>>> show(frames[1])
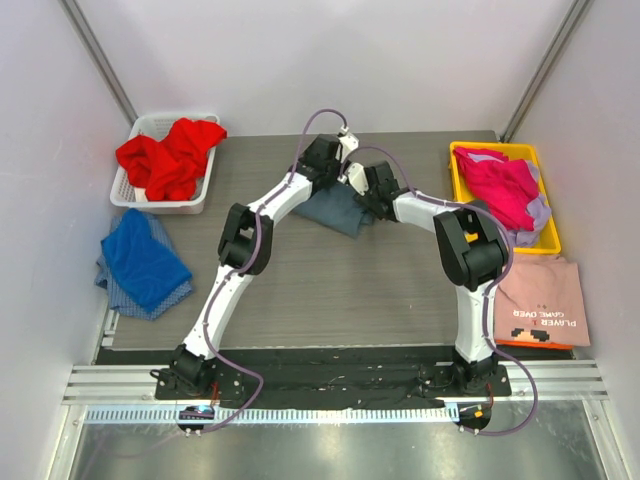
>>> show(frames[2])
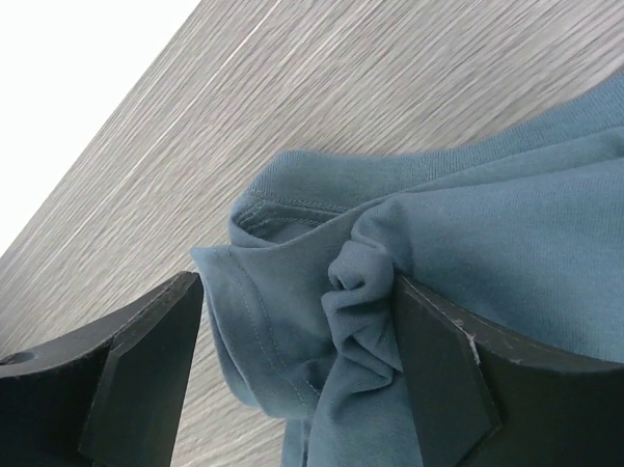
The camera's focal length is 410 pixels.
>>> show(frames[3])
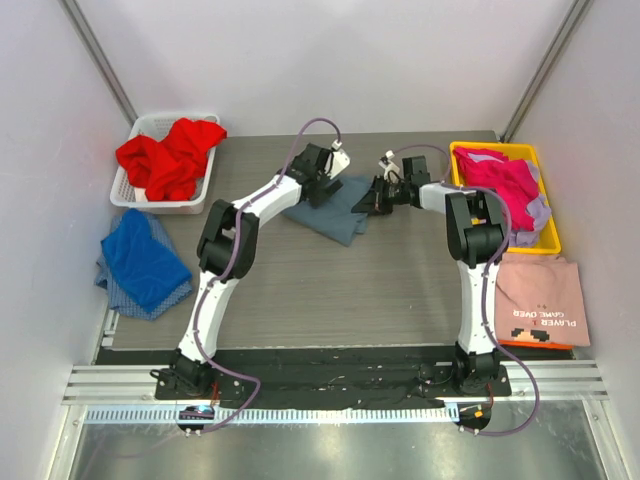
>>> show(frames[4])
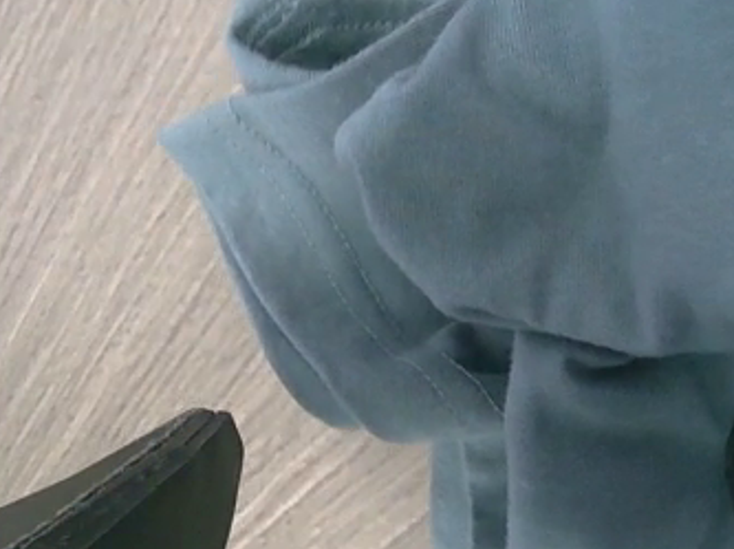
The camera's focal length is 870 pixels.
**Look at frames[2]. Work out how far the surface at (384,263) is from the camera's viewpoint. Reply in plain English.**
The surface at (384,263) appears at a camera distance of 136 mm.

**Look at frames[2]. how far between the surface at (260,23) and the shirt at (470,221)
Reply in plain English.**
Measured point to point, the surface at (260,23) and the shirt at (470,221) are 140 mm apart.

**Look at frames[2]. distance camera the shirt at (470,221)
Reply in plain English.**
In camera coordinates, the shirt at (470,221) has a depth of 132 mm.

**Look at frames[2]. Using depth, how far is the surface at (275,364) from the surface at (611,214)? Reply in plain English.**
The vector from the surface at (275,364) to the surface at (611,214) has a length of 121 mm.

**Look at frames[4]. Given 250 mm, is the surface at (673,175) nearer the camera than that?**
Yes.

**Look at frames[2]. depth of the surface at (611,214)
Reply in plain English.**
Seen from the camera, the surface at (611,214) lies at a depth of 118 mm.

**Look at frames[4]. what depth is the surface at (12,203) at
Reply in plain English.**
The z-distance from the camera to the surface at (12,203) is 282 mm.

